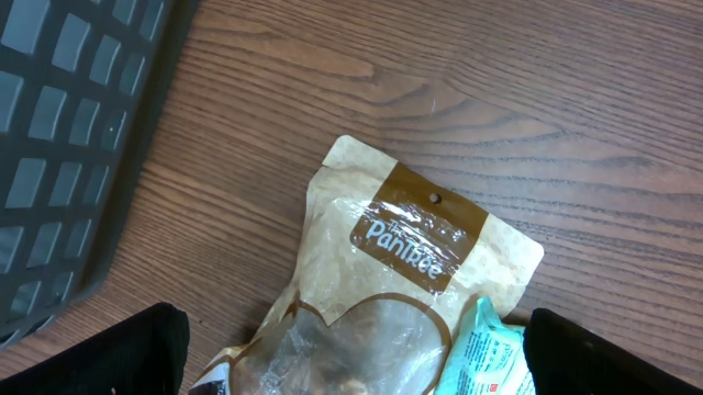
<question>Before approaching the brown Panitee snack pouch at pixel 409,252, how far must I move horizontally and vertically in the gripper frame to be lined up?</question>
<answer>1.4 inches right, 2.3 inches down.</answer>
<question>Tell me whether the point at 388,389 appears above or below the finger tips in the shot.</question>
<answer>Below.</answer>
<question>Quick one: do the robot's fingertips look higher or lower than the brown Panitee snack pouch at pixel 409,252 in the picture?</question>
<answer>Lower.</answer>
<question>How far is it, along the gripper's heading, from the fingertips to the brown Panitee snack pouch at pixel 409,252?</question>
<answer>4.6 inches.</answer>
